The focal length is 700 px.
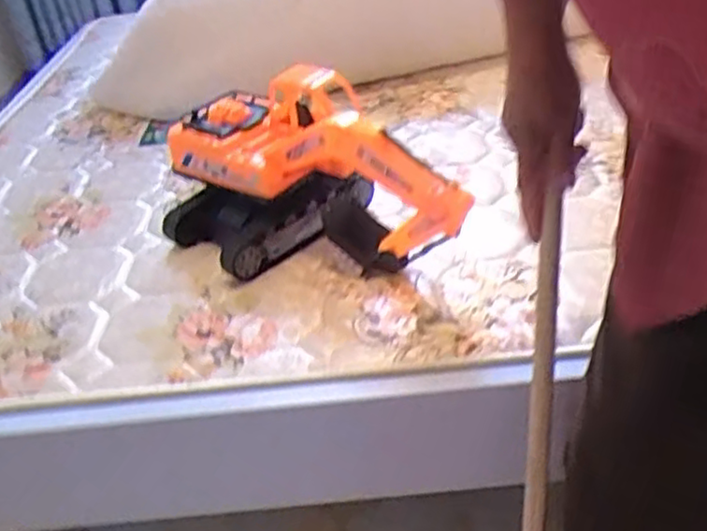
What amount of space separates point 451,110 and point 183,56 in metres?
0.468

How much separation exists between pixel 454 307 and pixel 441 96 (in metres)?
0.601

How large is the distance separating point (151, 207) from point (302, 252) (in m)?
0.303

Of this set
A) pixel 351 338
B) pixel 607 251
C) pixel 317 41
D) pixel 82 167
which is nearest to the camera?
pixel 351 338

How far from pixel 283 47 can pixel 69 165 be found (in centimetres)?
43.3

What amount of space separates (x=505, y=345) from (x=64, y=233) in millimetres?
649

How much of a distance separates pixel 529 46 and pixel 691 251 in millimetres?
195

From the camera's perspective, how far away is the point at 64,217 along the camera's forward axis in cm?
103.1

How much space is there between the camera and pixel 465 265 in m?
0.834

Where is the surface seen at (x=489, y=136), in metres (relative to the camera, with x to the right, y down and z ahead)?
(0.216, -0.206, 1.119)

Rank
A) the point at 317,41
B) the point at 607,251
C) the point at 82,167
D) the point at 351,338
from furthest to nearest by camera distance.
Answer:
the point at 317,41
the point at 82,167
the point at 607,251
the point at 351,338

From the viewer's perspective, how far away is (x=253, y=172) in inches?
33.04

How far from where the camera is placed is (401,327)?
29.31 inches

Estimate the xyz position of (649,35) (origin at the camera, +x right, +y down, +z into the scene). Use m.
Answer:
(0.123, -0.096, 0.292)

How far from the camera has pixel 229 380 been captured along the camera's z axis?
0.715 metres

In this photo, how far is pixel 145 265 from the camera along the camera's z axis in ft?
3.009

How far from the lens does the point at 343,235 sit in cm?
84.6

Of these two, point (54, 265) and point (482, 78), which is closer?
point (54, 265)

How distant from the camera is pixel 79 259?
952 mm

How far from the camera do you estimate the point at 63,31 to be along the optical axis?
2169 millimetres

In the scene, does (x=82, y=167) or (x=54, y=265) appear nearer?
(x=54, y=265)

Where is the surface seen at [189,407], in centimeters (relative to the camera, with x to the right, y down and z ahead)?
(-16.1, 13.9, 69.1)

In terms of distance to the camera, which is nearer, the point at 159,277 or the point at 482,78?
the point at 159,277
